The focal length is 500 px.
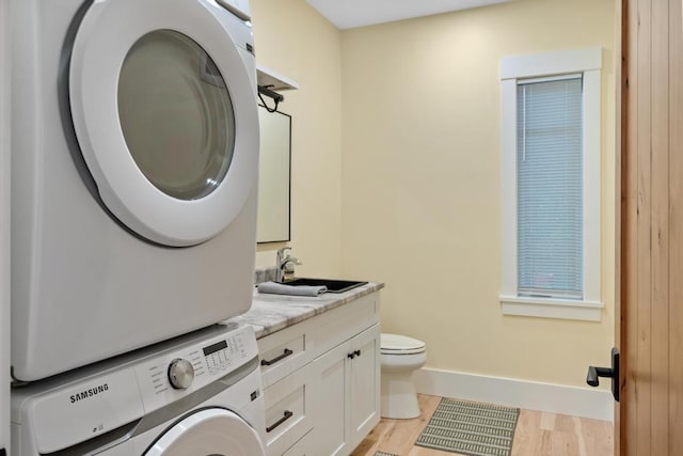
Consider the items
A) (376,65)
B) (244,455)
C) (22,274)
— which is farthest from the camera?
(376,65)

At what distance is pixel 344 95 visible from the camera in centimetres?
380

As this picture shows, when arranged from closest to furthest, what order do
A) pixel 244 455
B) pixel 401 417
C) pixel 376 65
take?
1. pixel 244 455
2. pixel 401 417
3. pixel 376 65

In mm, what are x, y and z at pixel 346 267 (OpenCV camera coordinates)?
(37, 300, 3809)

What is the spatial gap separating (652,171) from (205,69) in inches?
35.6

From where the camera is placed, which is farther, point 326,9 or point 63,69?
point 326,9

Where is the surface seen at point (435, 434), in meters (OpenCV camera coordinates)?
(0.54, 1.19, 2.88)

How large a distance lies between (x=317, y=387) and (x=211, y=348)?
1.05m

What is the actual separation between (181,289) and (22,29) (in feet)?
1.82

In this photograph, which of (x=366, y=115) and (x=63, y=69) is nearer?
(x=63, y=69)

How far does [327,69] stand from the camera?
359 cm

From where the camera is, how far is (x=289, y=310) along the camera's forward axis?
197 cm

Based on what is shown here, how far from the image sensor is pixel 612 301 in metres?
3.10

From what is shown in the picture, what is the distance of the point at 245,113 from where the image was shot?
4.07ft

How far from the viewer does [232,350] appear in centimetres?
121

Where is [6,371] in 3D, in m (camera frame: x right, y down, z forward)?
(-0.48, 0.21, 0.72)

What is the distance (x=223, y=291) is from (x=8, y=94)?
2.09 ft

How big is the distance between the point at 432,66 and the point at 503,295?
65.0 inches

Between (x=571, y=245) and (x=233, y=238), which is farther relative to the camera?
(x=571, y=245)

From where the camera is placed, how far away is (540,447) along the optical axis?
8.93 feet

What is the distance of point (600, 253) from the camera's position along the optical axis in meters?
3.11

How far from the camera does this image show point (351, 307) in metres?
2.43

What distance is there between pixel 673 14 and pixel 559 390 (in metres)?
3.06
